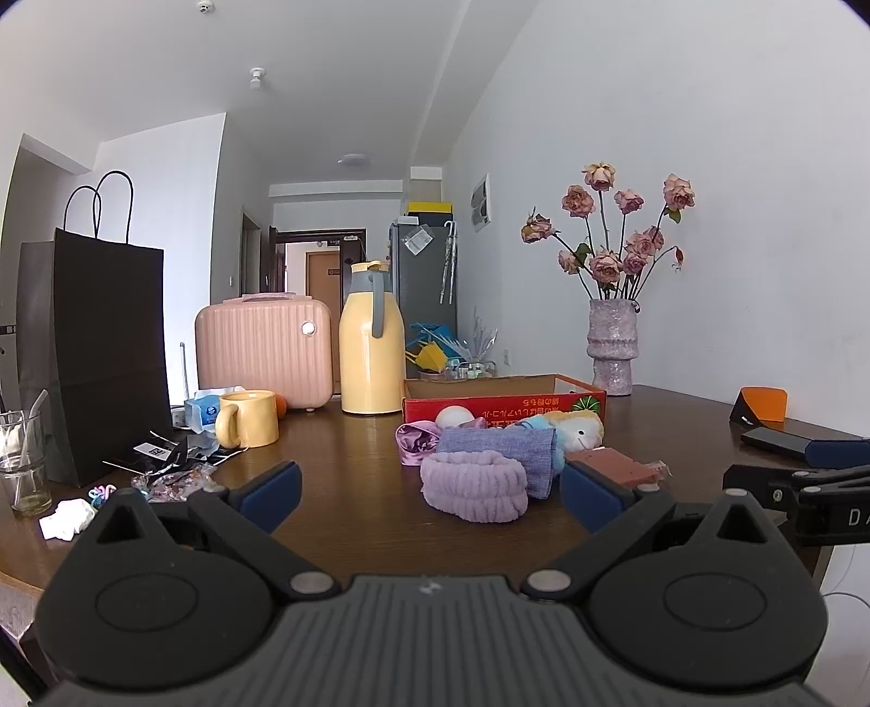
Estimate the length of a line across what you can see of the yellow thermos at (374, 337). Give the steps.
True size ≈ 13.6 cm
Edge pixels: (338, 339), (404, 336)
Apparent size = √((404 - 338)² + (339 - 336)²) = 66 px
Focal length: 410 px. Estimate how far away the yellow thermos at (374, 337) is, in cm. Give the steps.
Distance from the camera = focal length × true size / apparent size = 410 × 13.6 / 66 = 84.5 cm
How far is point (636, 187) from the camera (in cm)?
107.0
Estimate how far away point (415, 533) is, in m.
0.340
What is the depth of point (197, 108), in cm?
237.3
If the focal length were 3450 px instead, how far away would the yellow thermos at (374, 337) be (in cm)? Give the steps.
Distance from the camera = focal length × true size / apparent size = 3450 × 13.6 / 66 = 710.9 cm
